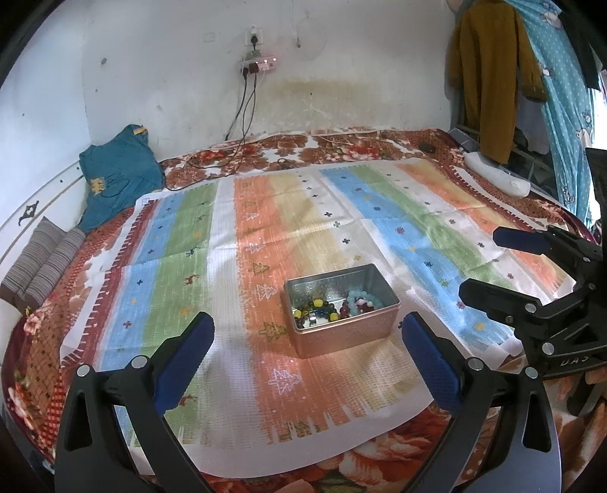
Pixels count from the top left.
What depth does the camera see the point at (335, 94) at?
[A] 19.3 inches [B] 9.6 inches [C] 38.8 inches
[C]
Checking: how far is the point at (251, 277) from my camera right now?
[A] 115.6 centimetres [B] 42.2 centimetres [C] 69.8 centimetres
[B]
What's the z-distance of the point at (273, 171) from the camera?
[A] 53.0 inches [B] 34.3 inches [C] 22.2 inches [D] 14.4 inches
[B]
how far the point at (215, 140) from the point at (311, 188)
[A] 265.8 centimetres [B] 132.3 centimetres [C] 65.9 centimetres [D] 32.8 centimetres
[C]
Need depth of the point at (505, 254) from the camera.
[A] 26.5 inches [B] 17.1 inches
[B]
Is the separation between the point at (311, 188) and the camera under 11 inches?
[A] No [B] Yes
[A]
